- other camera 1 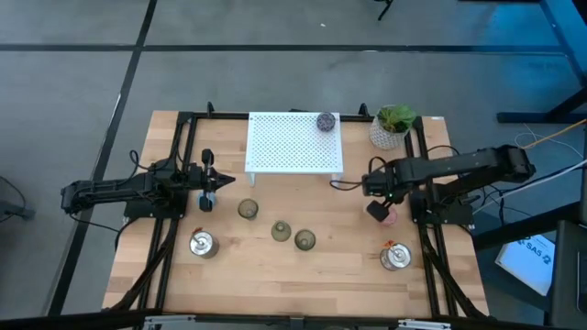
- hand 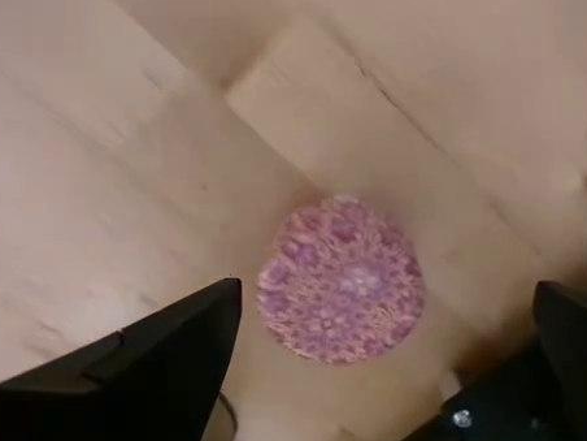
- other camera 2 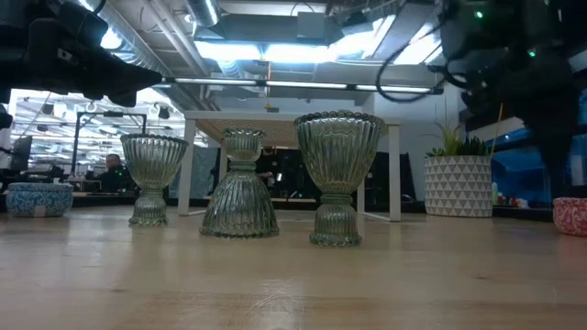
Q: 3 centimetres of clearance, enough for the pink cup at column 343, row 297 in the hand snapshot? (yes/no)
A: no
